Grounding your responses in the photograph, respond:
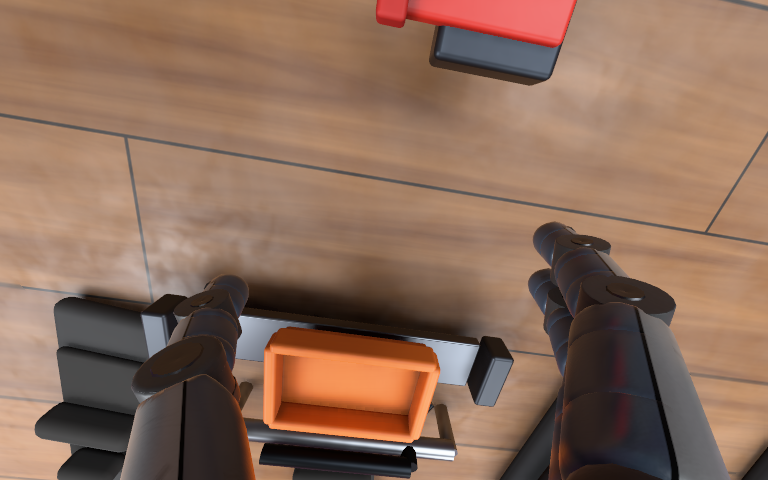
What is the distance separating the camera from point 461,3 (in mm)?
108

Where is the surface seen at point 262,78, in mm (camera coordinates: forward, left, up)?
(177, 79, 105)

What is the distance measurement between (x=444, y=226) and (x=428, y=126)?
0.246 ft

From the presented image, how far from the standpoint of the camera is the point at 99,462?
0.828ft

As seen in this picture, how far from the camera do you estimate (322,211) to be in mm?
210

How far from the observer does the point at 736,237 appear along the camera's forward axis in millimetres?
220

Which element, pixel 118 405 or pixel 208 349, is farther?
pixel 118 405

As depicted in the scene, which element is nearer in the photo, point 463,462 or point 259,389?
point 259,389

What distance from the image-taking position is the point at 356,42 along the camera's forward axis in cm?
17.1

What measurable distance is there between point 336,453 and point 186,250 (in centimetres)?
20.5

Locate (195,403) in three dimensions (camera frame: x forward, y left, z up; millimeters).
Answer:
(60, 42, -36)

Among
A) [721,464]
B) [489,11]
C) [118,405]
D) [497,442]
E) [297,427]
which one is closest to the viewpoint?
[721,464]

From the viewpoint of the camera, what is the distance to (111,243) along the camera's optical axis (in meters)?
0.218

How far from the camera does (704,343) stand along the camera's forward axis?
0.851ft

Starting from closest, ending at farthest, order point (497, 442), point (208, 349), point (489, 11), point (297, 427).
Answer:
point (208, 349)
point (489, 11)
point (297, 427)
point (497, 442)

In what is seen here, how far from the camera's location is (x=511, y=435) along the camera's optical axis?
1.000ft

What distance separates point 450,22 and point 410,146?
0.085 metres

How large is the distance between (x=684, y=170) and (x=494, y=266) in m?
0.151

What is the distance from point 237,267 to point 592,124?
289mm

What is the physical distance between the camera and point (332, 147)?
0.193m

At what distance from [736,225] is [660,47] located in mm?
159

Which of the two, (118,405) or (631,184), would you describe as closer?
(631,184)

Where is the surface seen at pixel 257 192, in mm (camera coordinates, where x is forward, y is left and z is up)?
(204, 95, 36)
